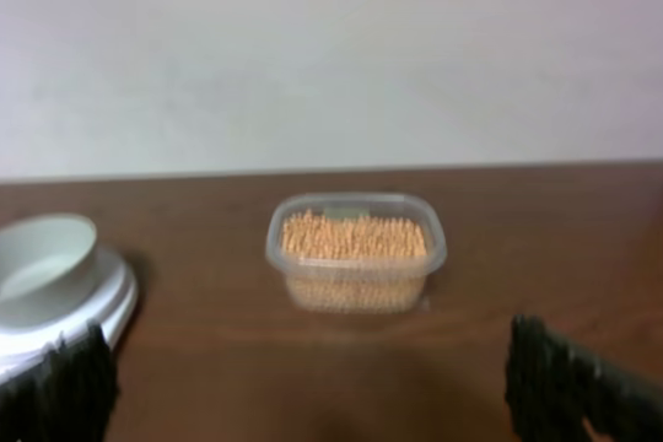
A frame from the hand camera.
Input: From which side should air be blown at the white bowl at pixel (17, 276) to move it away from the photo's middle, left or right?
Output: Right
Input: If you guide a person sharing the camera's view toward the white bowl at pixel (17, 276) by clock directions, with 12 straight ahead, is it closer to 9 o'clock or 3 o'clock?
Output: 9 o'clock
